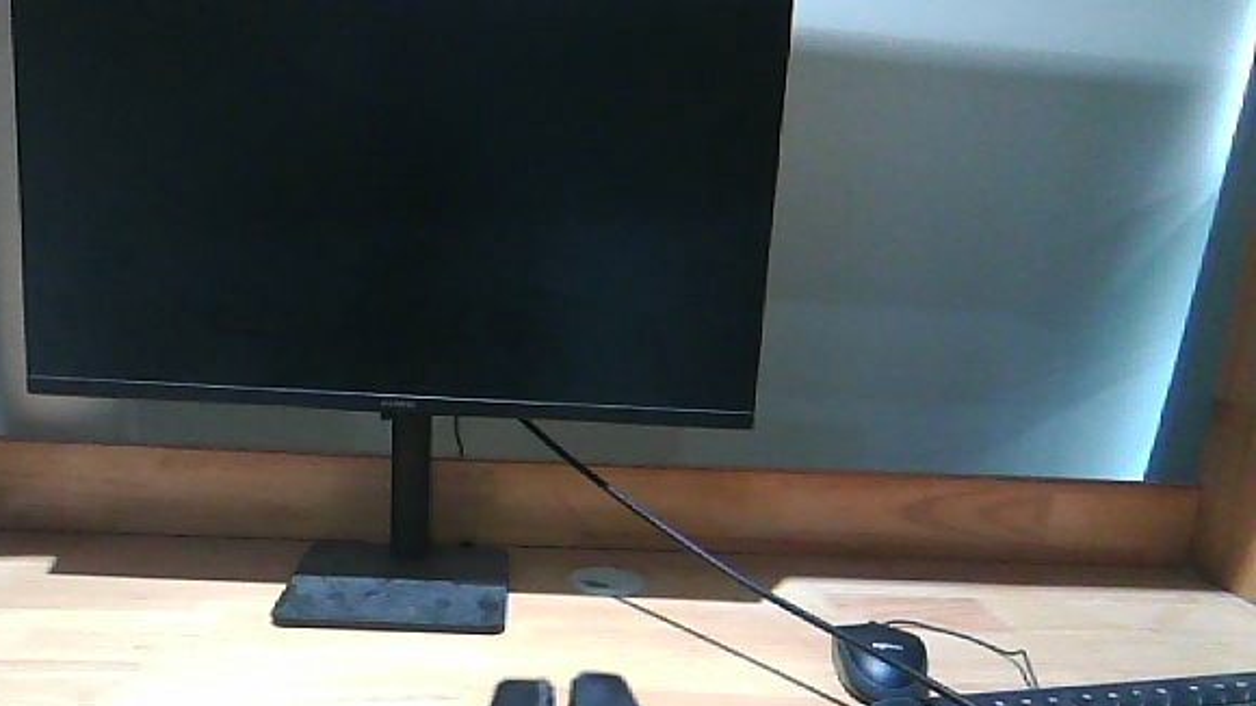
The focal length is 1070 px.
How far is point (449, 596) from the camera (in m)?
0.829
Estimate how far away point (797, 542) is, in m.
1.005
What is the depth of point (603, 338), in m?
0.799
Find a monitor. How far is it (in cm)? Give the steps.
Pixel: (401, 206)
Opposite edges: (24, 316), (763, 316)
Span in pixels = 763 − 24 = 739 px
Physical span ≈ 52.8 cm
Distance from the camera = focal length × physical span / span in pixels = 1070 × 52.8 / 739 = 76.4 cm
